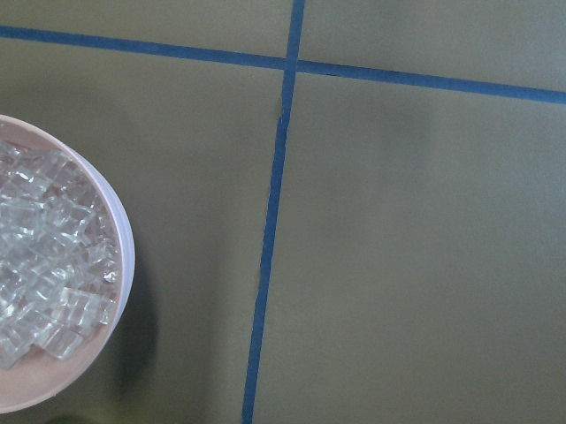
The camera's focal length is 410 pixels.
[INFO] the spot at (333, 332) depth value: 36 cm
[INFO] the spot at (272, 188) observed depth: 36 cm
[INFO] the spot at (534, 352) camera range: 36 cm
